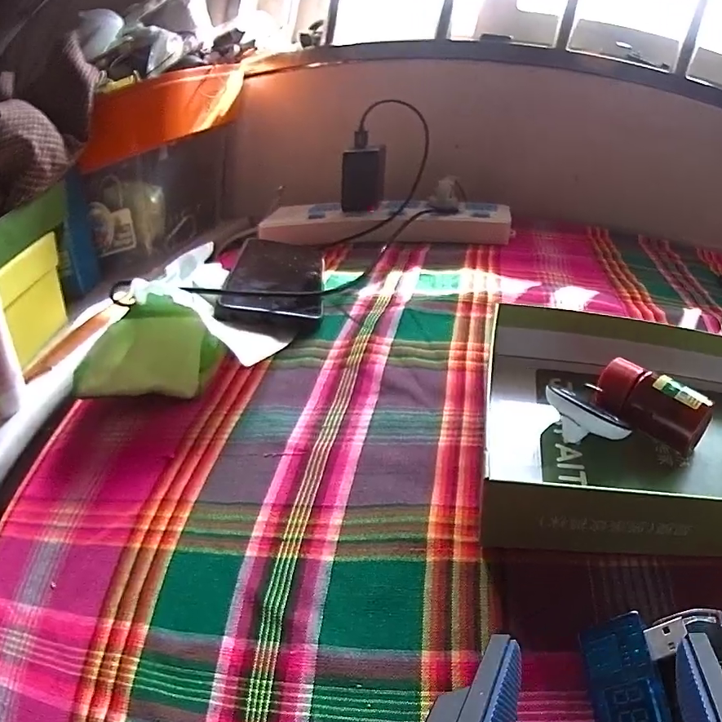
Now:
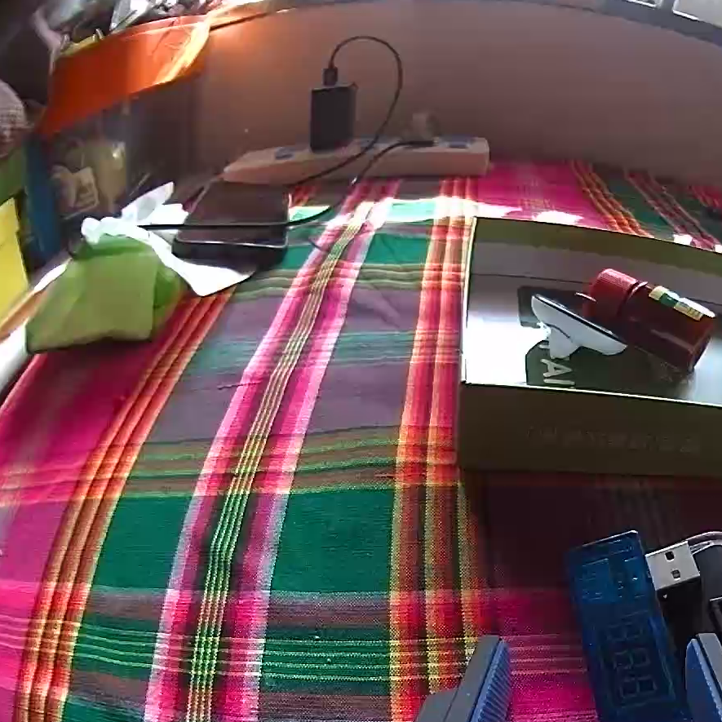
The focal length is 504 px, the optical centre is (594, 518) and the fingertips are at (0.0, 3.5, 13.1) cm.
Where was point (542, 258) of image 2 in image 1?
[559, 341]
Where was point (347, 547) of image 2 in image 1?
[384, 610]
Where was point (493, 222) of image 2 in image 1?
[513, 308]
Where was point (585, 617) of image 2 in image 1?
[594, 683]
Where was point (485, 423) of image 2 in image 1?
[504, 511]
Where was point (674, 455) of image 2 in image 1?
[669, 538]
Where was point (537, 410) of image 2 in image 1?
[548, 502]
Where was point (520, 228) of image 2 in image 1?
[538, 315]
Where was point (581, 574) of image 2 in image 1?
[591, 648]
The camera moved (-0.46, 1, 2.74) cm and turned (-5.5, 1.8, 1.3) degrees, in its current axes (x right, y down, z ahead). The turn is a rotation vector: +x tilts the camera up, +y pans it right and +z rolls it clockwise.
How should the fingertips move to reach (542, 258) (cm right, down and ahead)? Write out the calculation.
In image 1: (559, 341)
Lens distortion: too large to triangulate
Depth ≈ 24.4 cm
Right of the camera ≈ -2.8 cm
Down from the camera ≈ -14.0 cm
Offset = (right, down, depth) − fingertips = (-2.8, -14.0, 24.4) − (0.0, 3.5, 13.1) = (-2.8, -17.5, 11.3) cm
Is that point where the fingertips would close? no
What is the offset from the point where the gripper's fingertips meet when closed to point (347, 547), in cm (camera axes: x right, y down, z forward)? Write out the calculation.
In image 1: (384, 610)
Lens distortion: too large to triangulate
Depth ≈ 13.9 cm
Right of the camera ≈ -7.5 cm
Down from the camera ≈ 0.9 cm
Offset = (right, down, depth) − fingertips = (-7.5, 0.9, 13.9) − (0.0, 3.5, 13.1) = (-7.5, -2.6, 0.8) cm
Is that point where the fingertips would close? no
